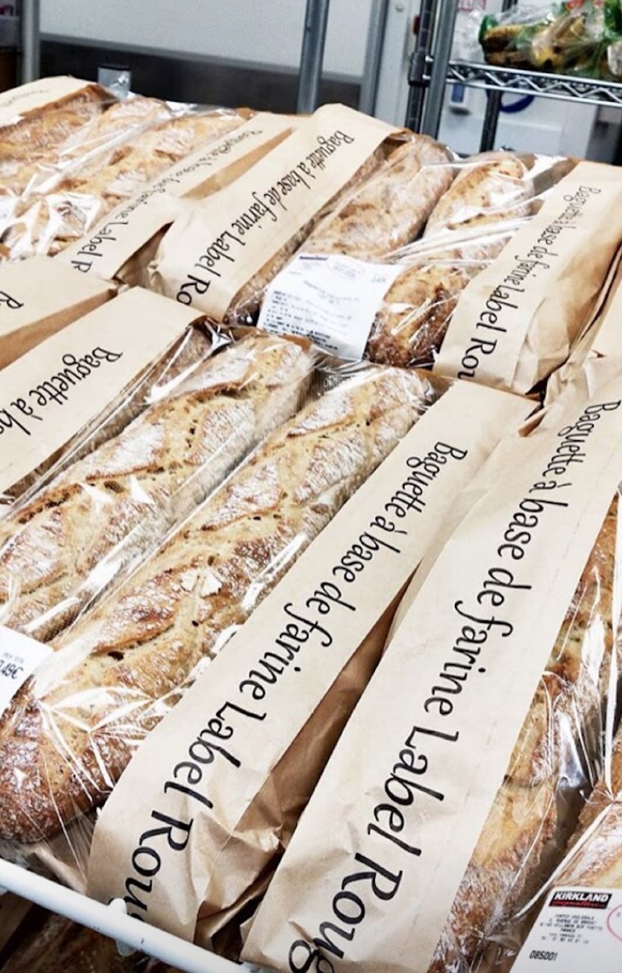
- the crusty baguette loaf @ (363, 213) z-depth: 4.7 feet
- nearest pick (the white price sticker @ (328, 300), the brown kraft paper sleeve @ (291, 698)): the brown kraft paper sleeve
- the surface at (460, 646) observed depth: 3.3 feet
- Distance (the crusty baguette loaf @ (363, 213), the surface at (455, 554)): 1.6 feet
- depth to the baguette @ (453, 257): 4.5 feet
- range to the surface at (294, 326): 4.4 feet
- further back: the surface at (455, 554) or the surface at (137, 262): the surface at (137, 262)
- true distance the brown kraft paper sleeve @ (291, 698) to the baguette @ (453, 257): 1.7 feet
